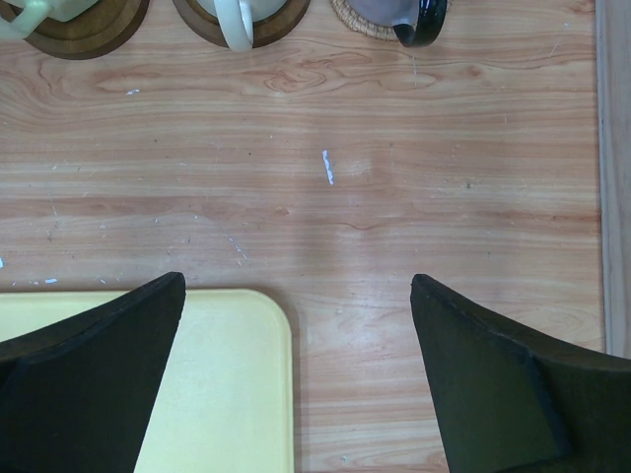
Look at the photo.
How much distance separates the camera from point (64, 33)?
0.275 metres

How distant is point (298, 237) from point (308, 445)?
0.153 metres

Where along the depth axis is the tray at (217, 393), counting from the camera?
0.276 metres

Range to point (298, 237)?
0.285 metres

